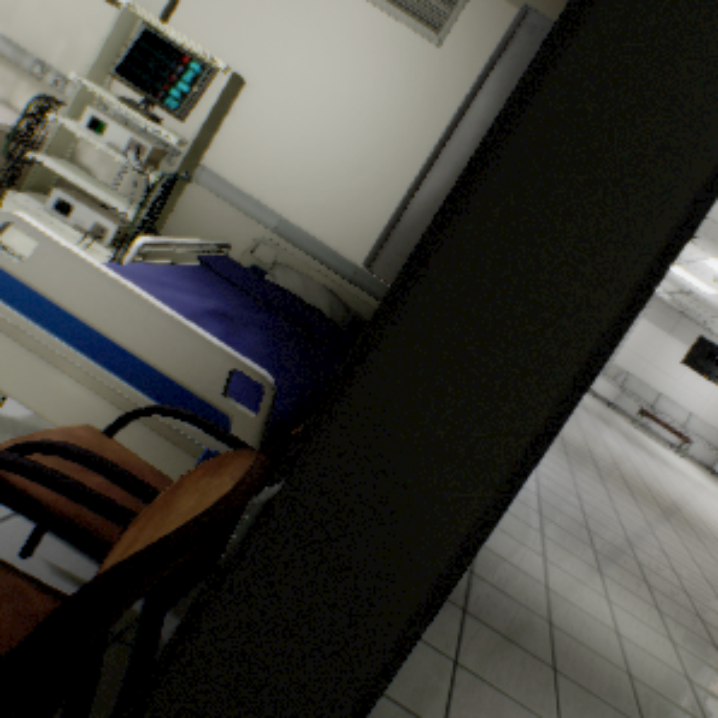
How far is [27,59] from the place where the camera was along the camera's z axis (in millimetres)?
4543

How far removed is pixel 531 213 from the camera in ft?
2.51

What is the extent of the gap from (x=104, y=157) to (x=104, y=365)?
2577 mm

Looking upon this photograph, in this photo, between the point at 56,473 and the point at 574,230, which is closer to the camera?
the point at 574,230

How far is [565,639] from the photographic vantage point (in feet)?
12.6

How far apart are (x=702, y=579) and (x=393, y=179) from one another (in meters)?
5.24

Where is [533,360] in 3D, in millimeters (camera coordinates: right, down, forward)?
(184, 2, 778)

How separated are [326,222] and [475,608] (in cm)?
219

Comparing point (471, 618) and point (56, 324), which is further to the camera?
point (471, 618)

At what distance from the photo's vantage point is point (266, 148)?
14.3 ft

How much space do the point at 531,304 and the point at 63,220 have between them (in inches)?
143

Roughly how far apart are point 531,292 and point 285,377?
224 cm

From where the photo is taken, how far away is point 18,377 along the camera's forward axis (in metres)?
2.40

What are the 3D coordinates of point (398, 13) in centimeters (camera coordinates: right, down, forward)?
(24, -183, 413)

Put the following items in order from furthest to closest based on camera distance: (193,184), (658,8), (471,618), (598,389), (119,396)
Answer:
1. (598,389)
2. (193,184)
3. (471,618)
4. (119,396)
5. (658,8)

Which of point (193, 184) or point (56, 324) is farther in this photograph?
point (193, 184)

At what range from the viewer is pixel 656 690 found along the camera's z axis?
3.89 metres

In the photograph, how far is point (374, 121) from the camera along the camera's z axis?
166 inches

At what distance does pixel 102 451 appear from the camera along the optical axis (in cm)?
209

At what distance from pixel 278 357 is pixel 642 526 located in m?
5.95

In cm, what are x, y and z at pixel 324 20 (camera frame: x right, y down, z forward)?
(-16, -181, 423)

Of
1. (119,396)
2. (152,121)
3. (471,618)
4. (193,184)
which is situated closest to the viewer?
(119,396)

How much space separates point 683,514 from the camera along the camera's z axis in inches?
402
